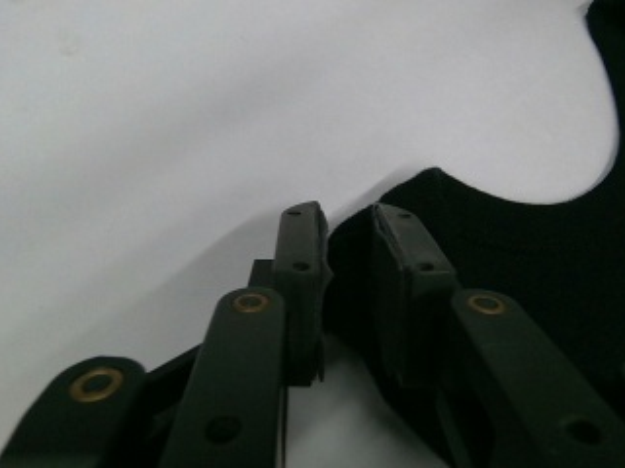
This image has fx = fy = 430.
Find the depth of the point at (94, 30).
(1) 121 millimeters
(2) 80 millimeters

1

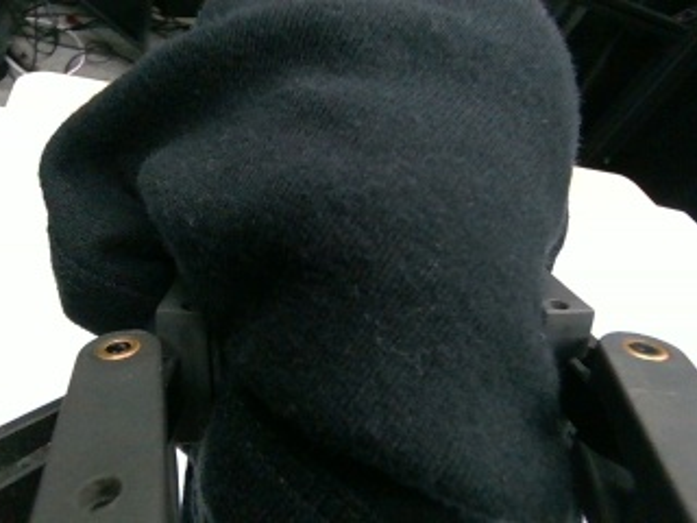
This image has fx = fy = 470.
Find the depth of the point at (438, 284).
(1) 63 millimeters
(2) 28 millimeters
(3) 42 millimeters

1

